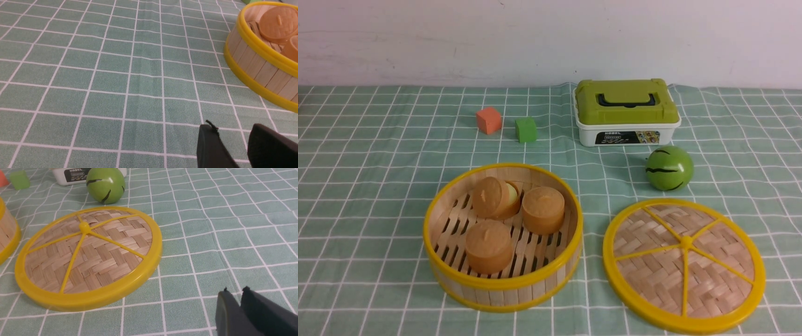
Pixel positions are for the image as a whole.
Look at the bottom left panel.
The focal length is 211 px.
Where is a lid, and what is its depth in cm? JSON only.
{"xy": [93, 256], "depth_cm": 28.3}
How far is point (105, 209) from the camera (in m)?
0.40
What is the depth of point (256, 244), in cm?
31.0
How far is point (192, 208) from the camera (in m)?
0.40
